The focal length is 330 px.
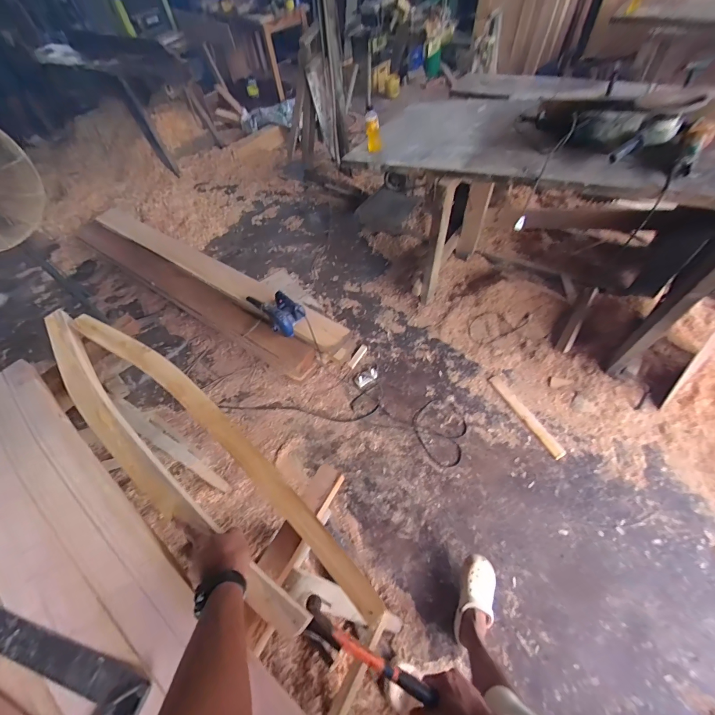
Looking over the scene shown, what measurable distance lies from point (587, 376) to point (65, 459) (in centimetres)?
209.9

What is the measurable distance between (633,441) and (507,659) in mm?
1111

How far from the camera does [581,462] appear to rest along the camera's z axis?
1.53 m

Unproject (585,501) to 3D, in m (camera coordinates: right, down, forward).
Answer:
(1.001, 0.630, 1.436)

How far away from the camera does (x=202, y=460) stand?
1.46 meters

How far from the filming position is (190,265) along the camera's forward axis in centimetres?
222.7

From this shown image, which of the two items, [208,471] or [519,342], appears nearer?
[208,471]

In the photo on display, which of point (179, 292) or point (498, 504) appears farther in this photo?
point (179, 292)

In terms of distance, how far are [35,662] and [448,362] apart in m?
1.77

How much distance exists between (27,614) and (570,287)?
2.39 meters

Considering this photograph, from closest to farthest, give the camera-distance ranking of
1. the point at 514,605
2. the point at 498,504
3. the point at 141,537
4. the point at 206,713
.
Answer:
the point at 206,713 < the point at 141,537 < the point at 514,605 < the point at 498,504

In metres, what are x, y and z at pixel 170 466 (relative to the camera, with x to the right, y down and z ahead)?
(-0.904, 0.524, 1.581)

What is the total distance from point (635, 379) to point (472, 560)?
1.23 metres

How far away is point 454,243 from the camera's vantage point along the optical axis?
2.31 metres

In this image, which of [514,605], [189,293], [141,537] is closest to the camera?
[141,537]

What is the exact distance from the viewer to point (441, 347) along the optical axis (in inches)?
79.24

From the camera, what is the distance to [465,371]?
1.85 metres

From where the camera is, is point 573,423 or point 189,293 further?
point 189,293

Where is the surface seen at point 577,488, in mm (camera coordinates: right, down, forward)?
(990, 588, 1471)

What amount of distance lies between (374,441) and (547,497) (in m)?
0.81

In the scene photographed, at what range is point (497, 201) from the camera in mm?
2396

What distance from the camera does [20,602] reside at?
0.54 metres

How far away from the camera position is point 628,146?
1.03m
